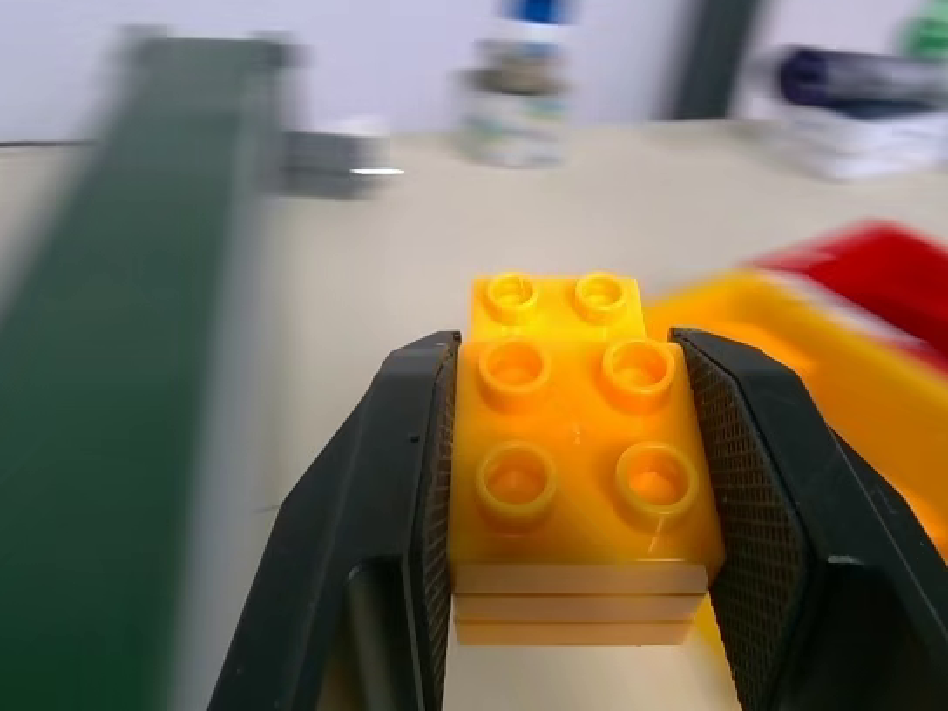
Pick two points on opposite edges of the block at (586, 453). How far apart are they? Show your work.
Real span ≈ 5.4 cm
Endpoints: (586, 274), (586, 643)
Span in the image = 643 - 274 = 369 px
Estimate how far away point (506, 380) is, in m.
0.092
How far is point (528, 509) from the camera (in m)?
0.076
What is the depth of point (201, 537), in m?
0.147
